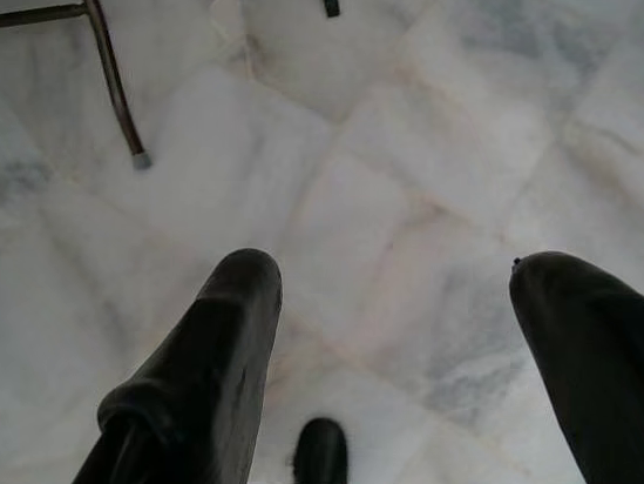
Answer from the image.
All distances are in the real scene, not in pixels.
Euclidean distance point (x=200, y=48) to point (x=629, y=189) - 70.4 cm
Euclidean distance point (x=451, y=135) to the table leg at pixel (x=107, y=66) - 52.2 cm
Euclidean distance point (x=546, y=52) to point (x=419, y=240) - 35.0 cm
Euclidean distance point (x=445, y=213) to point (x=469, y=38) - 28.3 cm
